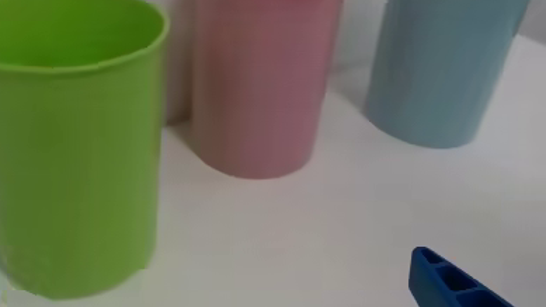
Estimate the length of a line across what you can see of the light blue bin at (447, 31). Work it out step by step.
True span ≈ 14.6 cm
Opposite edges: (380, 29), (505, 56)
Span in pixels = √((505 − 380)² + (56 − 29)²) = 128 px
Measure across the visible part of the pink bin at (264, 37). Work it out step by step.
True span ≈ 14.3 cm
Opposite edges: (194, 59), (328, 63)
Span in pixels = √((328 − 194)² + (63 − 59)²) = 134 px
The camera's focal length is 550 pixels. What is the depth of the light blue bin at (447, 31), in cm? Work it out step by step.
Depth = focal length × true span / span in pixels = 550 × 14.6 / 128 = 62.7 cm
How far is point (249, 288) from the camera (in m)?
0.483
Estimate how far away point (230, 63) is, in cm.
55.6
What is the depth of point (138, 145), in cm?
42.1
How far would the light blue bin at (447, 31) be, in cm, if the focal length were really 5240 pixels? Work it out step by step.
Depth = focal length × true span / span in pixels = 5240 × 14.6 / 128 = 597.7 cm
